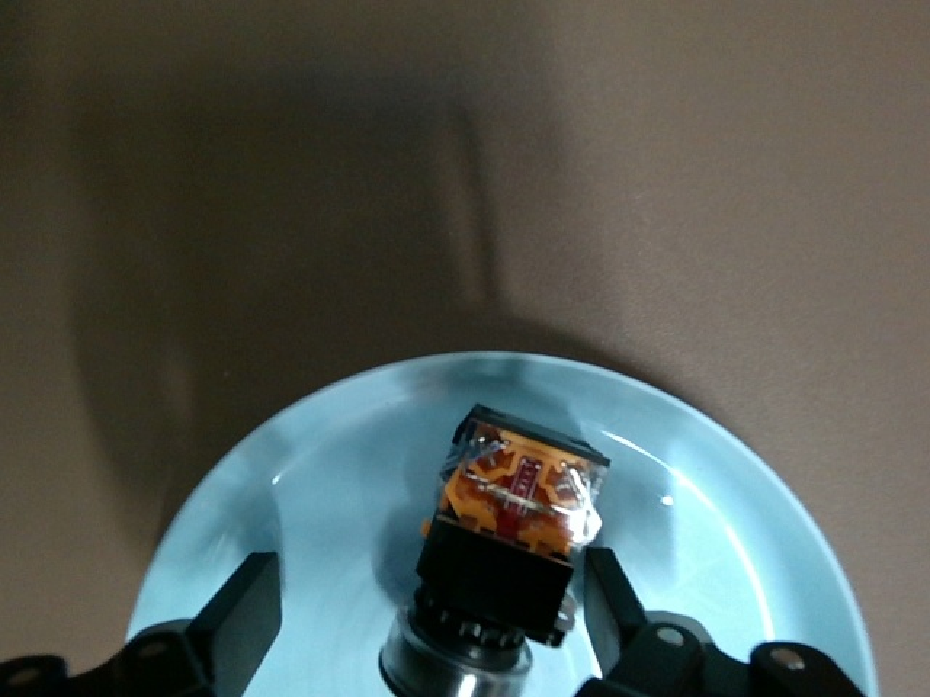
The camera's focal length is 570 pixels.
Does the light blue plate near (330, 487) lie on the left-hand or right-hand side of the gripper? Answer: Left
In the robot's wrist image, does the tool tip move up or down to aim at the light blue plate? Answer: Up
